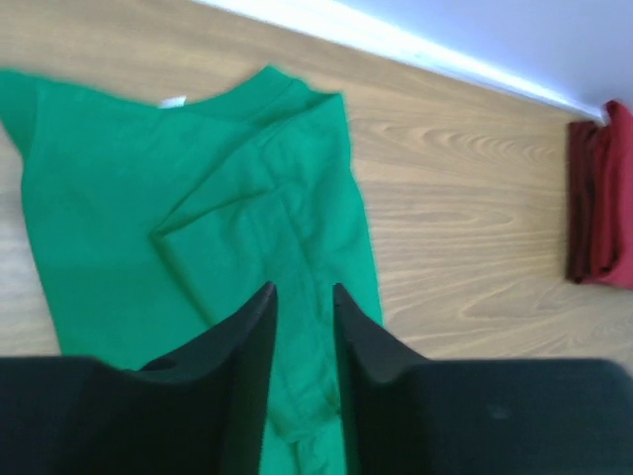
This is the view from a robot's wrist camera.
> Compute the depth of the green t-shirt at 129,198 in camera coordinates.
Approx. 0.227 metres.
> Along the viewing direction, how far away is pixel 2,344?
Approx. 0.198 metres.
> Depth check: which is nearer the camera, pixel 125,131 or pixel 197,437?
Pixel 197,437.
> Pixel 170,374 and pixel 537,153: which is further from the camera?
Pixel 537,153.
